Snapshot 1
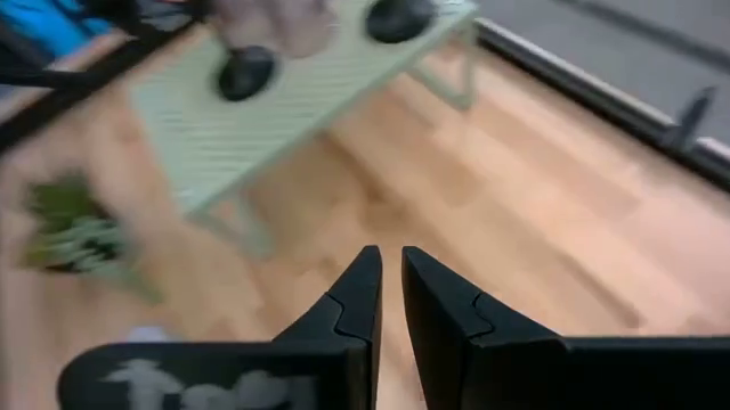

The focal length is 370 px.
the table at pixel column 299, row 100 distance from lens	32.9 cm
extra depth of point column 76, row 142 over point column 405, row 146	17.5 cm
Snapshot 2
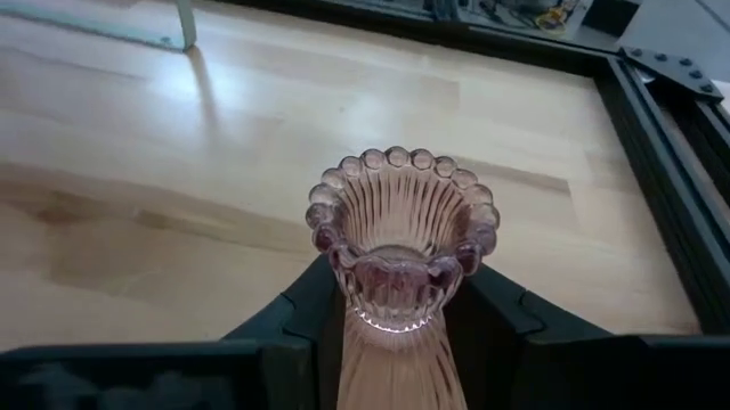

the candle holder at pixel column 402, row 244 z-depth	10.5 cm
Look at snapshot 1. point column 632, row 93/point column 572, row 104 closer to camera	point column 572, row 104
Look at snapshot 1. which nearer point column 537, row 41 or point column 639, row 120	point column 639, row 120
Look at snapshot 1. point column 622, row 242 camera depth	33.5 cm
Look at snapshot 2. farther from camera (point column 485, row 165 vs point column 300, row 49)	point column 300, row 49
